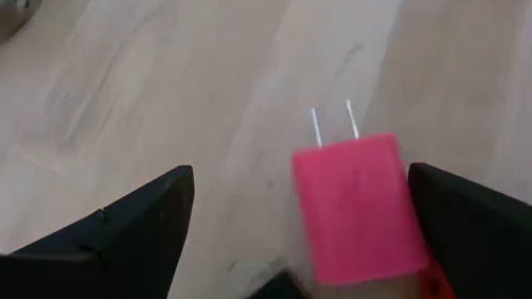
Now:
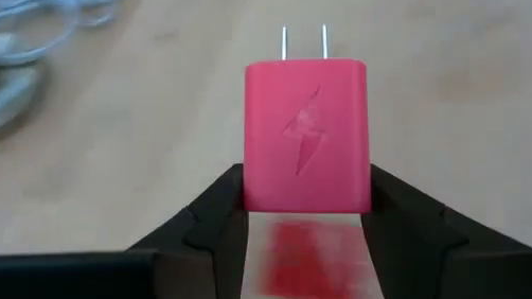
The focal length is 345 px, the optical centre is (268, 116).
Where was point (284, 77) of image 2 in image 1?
moved
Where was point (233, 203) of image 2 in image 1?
on the gripper
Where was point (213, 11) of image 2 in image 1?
out of view
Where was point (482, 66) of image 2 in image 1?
out of view
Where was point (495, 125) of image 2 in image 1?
out of view
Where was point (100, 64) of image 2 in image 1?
out of view
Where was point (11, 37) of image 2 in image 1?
out of view
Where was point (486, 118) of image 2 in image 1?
out of view
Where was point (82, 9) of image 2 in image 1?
out of view
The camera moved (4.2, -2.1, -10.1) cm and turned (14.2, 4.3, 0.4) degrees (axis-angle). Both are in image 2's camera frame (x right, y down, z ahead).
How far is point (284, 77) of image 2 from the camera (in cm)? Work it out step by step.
Match in image 1: it moved, so can't triangulate
Depth by eye ≈ 8.7 cm
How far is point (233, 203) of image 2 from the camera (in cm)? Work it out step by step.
Match in image 1: it moves with the camera, so can't triangulate
Depth by eye ≈ 7.8 cm
